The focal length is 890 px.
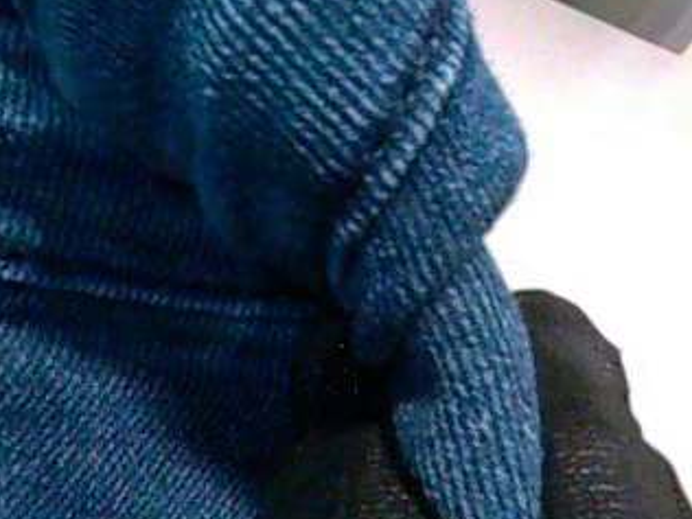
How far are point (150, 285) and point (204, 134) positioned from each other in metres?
0.025

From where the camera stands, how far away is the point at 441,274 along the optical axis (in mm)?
64

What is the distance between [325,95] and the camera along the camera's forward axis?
0.199 feet

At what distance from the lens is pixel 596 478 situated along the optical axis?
0.062m

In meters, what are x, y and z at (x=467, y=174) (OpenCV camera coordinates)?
(0.009, -0.006, 0.063)

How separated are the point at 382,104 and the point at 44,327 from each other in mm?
44

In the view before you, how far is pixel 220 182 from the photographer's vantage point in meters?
0.067

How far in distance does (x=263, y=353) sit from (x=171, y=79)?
34 mm

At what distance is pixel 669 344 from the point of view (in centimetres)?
36.5

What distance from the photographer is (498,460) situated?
0.200ft

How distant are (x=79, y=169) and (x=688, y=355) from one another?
0.336m

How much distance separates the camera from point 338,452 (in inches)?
2.59

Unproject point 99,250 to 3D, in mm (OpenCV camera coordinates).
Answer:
(-23, -1, 83)

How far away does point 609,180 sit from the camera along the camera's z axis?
18.95 inches

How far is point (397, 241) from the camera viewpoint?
6.3 cm

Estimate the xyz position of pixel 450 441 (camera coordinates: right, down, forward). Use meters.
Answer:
(0.007, 0.013, 0.061)

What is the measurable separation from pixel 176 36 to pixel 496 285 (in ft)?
0.097
